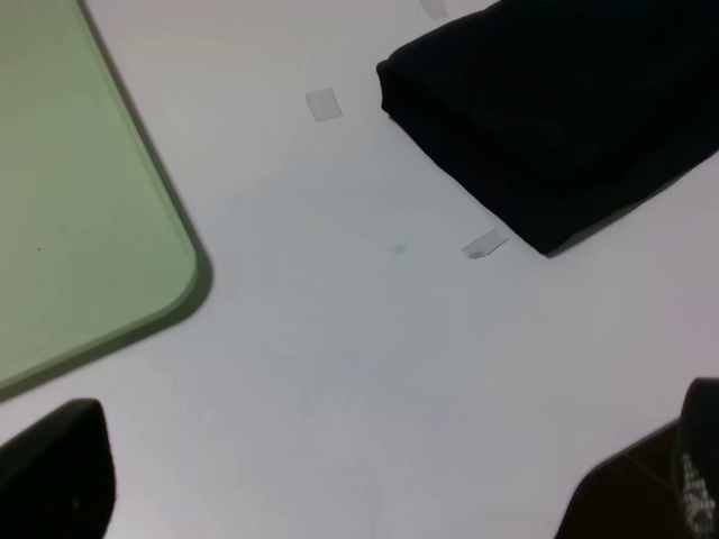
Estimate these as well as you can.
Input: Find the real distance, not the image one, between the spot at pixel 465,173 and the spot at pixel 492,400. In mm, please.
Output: They're about 140 millimeters apart.
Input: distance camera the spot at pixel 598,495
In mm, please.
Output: That's 342 millimeters.
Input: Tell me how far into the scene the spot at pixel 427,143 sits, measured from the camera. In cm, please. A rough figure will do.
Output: Roughly 44 centimeters.
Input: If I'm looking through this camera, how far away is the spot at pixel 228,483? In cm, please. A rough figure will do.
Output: Approximately 35 centimeters.
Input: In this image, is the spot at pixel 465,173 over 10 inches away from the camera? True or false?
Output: true
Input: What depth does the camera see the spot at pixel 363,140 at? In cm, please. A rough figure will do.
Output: That's 46 centimeters.
